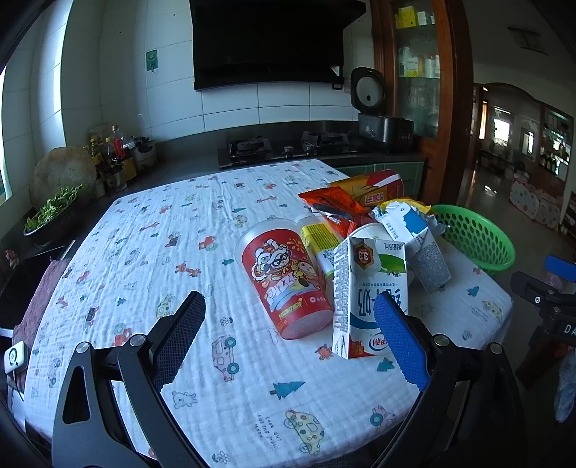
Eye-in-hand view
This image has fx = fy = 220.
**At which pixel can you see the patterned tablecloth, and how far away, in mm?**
151,260, 337 mm

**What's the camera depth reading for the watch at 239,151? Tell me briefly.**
I can't spot any watch.

